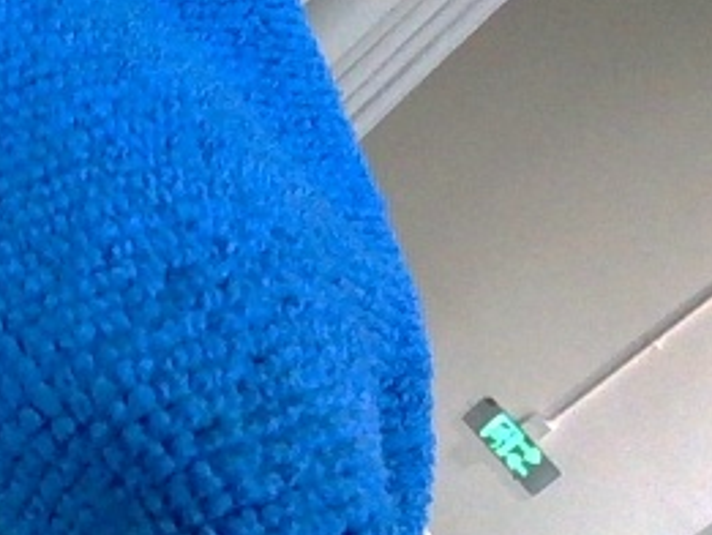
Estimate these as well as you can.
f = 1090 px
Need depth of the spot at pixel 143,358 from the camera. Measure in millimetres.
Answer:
About 76 millimetres.
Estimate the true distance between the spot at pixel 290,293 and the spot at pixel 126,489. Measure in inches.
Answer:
Just about 0.8 inches.
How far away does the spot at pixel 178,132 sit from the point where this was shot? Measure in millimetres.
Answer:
Estimated at 94 millimetres.
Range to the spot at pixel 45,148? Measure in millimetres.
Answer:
Approximately 88 millimetres.
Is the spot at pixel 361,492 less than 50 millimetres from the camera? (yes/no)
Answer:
no
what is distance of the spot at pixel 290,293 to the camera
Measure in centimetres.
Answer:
The spot at pixel 290,293 sits about 8.4 centimetres away.
